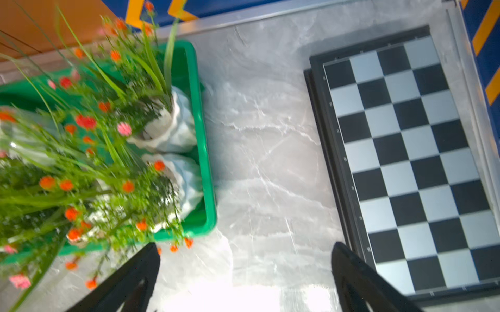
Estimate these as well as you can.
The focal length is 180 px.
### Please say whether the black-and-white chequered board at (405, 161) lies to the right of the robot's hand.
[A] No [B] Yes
B

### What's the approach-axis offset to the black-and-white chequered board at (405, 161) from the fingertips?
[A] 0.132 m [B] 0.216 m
A

